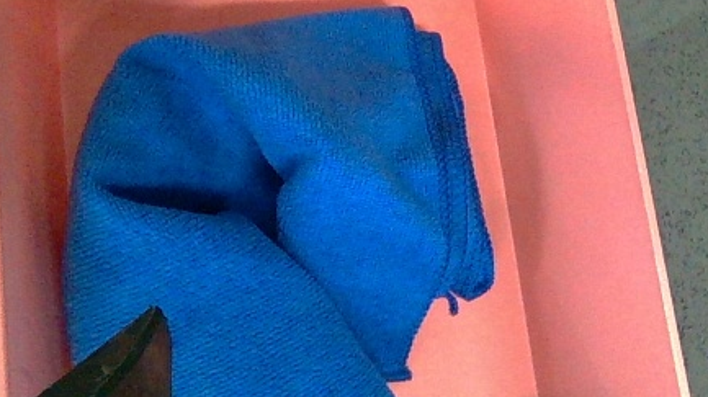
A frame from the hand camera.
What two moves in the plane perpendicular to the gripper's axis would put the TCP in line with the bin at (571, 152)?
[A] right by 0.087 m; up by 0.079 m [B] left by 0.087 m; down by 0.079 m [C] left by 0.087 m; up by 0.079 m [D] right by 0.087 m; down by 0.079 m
D
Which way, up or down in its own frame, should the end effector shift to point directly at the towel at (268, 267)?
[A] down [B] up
A
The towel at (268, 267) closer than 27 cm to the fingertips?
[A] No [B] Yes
B
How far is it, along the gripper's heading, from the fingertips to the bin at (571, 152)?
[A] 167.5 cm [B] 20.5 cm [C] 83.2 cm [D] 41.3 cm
B
